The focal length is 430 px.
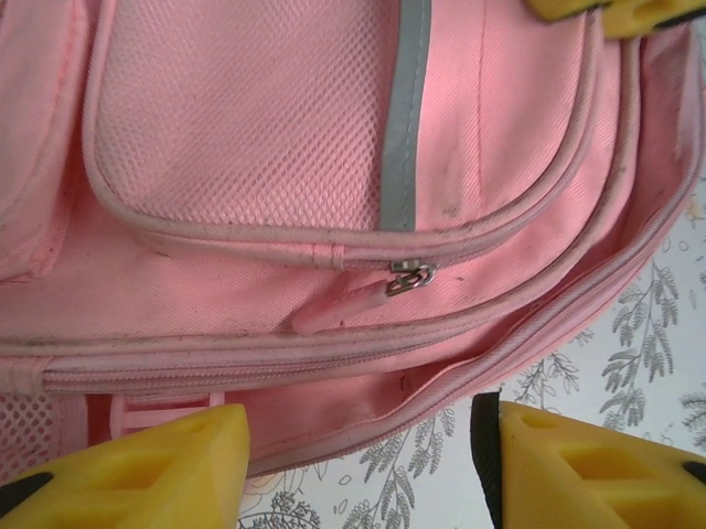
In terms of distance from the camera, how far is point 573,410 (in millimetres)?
211

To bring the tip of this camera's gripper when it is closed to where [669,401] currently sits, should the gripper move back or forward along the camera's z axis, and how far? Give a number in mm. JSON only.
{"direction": "forward", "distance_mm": 124}

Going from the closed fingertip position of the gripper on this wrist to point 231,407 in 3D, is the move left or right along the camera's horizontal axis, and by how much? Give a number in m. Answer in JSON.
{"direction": "left", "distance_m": 0.027}

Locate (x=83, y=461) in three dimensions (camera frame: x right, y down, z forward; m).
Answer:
(-0.043, 0.031, 0.067)

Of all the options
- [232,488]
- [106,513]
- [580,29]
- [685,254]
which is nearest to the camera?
[106,513]

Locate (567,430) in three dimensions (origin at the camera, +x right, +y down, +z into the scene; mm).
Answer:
(37, 29, 75)

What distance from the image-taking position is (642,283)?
24.1 centimetres

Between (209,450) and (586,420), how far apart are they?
200 mm

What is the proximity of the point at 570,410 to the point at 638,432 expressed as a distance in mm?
36

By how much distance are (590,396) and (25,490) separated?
22.8 centimetres

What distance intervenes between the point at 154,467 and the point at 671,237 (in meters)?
0.293

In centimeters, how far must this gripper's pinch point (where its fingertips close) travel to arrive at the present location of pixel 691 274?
24.8

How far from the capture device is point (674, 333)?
0.233 meters

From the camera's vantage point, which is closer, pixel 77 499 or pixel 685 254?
pixel 77 499

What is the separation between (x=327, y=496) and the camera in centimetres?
18.4

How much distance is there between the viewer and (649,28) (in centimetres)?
12.9

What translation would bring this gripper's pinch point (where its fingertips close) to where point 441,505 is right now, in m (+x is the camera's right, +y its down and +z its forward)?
(0.036, 0.072, 0.094)

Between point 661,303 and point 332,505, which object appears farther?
point 661,303

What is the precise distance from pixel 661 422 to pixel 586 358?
1.83 inches

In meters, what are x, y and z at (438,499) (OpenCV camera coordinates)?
(0.036, 0.104, 0.189)

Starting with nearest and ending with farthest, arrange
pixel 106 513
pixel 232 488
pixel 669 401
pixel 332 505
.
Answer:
pixel 106 513, pixel 232 488, pixel 332 505, pixel 669 401

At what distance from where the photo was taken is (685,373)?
225 millimetres

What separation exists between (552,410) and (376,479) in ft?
0.303

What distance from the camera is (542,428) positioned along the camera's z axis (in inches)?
3.01

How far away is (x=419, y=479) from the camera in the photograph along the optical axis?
19.1 cm

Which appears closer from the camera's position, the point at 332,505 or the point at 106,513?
the point at 106,513

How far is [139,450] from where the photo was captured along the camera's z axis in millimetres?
71
